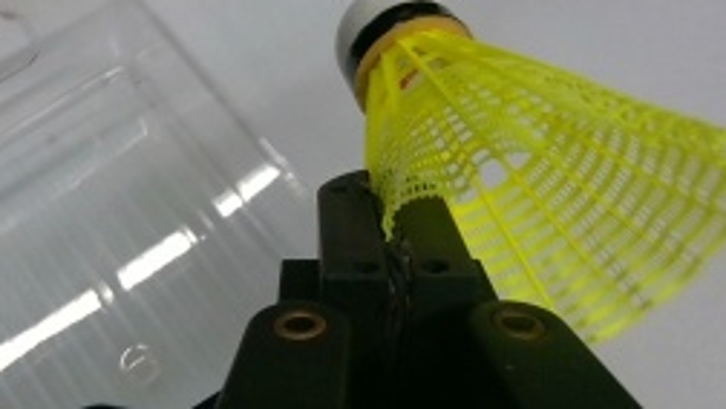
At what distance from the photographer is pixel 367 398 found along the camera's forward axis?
0.084 m

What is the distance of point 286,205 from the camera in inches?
11.08

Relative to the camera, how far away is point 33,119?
0.916ft

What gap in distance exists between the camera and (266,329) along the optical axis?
0.243 ft

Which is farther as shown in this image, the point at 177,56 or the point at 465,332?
the point at 177,56

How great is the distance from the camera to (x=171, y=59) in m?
0.299

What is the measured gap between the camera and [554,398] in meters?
0.064

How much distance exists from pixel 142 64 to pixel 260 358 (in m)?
0.261

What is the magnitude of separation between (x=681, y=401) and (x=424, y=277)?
0.239 meters

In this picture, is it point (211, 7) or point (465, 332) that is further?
point (211, 7)

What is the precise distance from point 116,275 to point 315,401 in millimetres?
223

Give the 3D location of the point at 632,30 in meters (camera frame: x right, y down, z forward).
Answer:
(0.140, -0.091, 0.338)

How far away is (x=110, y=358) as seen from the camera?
249 millimetres

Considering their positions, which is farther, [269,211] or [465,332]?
[269,211]

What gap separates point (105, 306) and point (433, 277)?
0.211 metres

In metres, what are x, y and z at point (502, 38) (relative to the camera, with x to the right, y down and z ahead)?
(0.071, -0.085, 0.327)

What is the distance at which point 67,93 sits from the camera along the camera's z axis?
286 millimetres

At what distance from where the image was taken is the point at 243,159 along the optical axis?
28.6 cm

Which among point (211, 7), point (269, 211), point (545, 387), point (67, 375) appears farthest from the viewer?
point (211, 7)

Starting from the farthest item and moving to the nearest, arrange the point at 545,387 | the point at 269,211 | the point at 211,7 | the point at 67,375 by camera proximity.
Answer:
1. the point at 211,7
2. the point at 269,211
3. the point at 67,375
4. the point at 545,387

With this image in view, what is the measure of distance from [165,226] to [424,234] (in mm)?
199

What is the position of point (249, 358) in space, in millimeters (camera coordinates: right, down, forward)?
(-13, 17, 69)

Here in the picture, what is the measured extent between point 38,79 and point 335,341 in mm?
273
